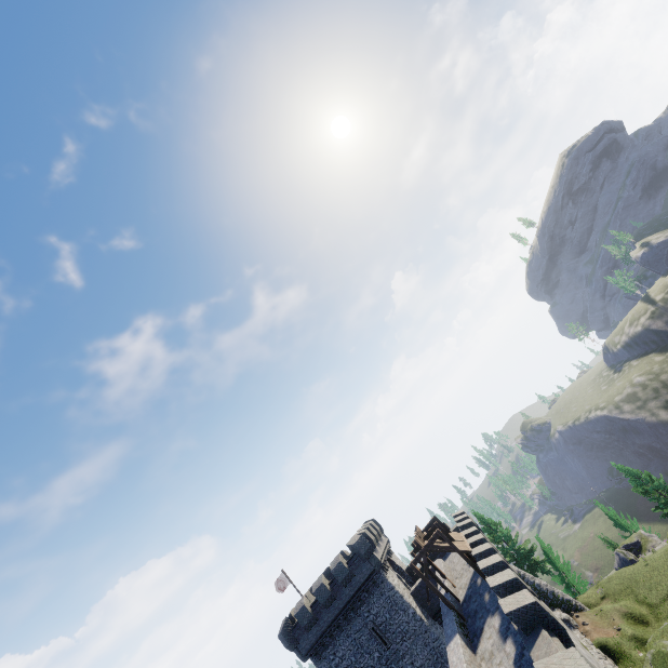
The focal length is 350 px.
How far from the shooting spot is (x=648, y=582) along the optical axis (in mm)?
29793

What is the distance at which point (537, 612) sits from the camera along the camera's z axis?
13512mm

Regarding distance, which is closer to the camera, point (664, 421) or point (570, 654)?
point (570, 654)

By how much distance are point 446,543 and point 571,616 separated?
16430 millimetres

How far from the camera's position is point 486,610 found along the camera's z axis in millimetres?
20364

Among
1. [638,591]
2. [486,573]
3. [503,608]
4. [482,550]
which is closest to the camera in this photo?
[503,608]

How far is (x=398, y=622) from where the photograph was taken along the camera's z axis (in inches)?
1212

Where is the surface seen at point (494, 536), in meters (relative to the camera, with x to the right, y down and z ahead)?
(17.70, 22.38, 38.21)

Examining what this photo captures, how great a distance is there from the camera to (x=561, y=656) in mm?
10115

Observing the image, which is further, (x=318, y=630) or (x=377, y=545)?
(x=377, y=545)

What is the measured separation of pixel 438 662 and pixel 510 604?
22594mm

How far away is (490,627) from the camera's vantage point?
61.1 ft

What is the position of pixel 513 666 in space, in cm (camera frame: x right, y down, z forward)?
(766, 1415, 1474)

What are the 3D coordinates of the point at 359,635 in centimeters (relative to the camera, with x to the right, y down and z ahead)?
(229, 2712, 3111)

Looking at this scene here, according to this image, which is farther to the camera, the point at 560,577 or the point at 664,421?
the point at 664,421

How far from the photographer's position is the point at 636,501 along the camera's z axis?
76.5m

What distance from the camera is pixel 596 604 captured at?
32.7 metres

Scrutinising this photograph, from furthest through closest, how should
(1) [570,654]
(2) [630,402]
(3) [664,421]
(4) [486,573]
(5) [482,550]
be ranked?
1. (2) [630,402]
2. (3) [664,421]
3. (5) [482,550]
4. (4) [486,573]
5. (1) [570,654]

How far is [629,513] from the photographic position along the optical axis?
249ft

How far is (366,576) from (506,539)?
17.2 meters

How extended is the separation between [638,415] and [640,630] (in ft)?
218

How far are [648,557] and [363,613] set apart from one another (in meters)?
27.3

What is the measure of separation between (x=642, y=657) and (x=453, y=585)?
1223 centimetres
